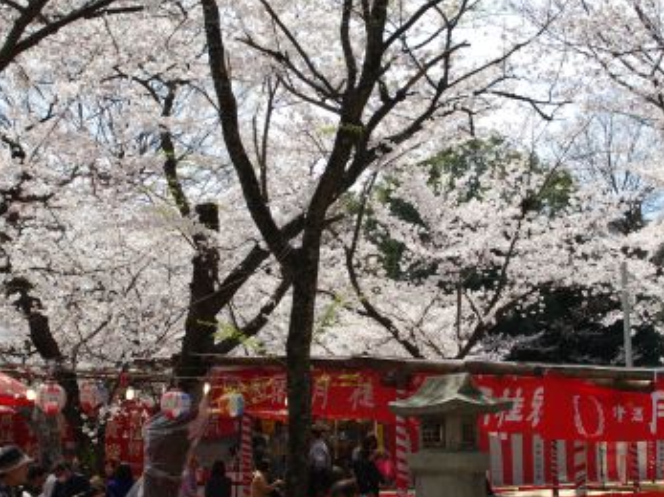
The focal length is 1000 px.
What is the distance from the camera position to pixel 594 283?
27.0 meters

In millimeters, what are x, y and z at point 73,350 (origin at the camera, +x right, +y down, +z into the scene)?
(-4916, 1945, 19110)

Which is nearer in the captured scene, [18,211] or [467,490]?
[467,490]

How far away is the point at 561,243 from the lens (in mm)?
24928

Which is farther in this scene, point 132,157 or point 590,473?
point 590,473

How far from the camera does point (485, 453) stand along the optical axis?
6.92 meters

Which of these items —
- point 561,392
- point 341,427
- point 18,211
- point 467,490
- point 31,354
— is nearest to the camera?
point 467,490

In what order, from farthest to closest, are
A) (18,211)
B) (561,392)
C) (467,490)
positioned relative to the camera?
(18,211) > (561,392) > (467,490)

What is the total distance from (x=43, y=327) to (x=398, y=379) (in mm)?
8209

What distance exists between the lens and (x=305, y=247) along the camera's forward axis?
26.1ft

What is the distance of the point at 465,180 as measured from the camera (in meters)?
26.5

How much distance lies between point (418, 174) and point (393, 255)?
12633 mm

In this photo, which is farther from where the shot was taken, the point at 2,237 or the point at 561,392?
the point at 2,237

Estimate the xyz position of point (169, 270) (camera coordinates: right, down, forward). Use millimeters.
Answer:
(-3377, 454, 20797)

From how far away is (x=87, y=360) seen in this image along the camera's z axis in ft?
69.5

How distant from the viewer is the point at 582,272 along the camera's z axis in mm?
25103

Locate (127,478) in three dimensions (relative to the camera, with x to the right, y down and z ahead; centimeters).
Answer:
(-359, 404, 1768)

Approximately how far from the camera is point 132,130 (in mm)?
17333

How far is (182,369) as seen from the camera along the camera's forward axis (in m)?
14.6

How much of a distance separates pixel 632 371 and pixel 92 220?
10039mm

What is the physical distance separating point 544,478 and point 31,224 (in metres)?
15.5

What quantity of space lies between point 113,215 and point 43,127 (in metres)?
1.87

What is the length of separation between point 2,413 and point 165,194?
39.7 ft
